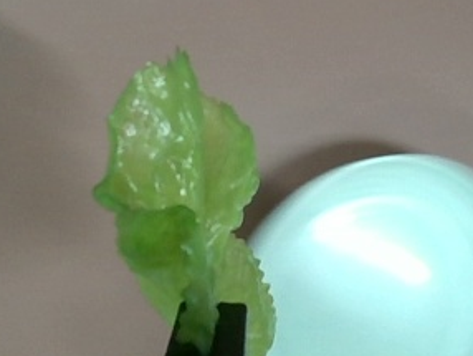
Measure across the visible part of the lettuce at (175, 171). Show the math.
Real size: about 6.5 cm
Endpoints: (163, 65), (195, 343)
Size in the image = sqrt((195 - 163)^2 + (343 - 65)^2) = 280 px
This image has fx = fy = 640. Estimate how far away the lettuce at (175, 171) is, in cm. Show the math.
Distance = focal length * real size / size in the image = 640 * 6.5 / 280 = 14.9 cm
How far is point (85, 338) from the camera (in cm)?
34.6
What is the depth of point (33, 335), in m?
0.337
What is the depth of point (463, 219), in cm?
39.6
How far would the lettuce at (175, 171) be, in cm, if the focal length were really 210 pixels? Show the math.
Distance = focal length * real size / size in the image = 210 * 6.5 / 280 = 4.9 cm
